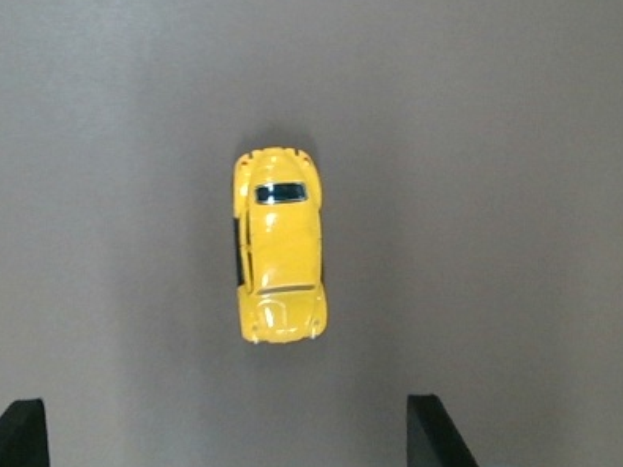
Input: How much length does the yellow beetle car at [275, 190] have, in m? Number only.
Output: 0.106
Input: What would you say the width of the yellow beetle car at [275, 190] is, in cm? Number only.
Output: 4.6
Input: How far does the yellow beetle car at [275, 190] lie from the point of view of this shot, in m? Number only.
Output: 0.314
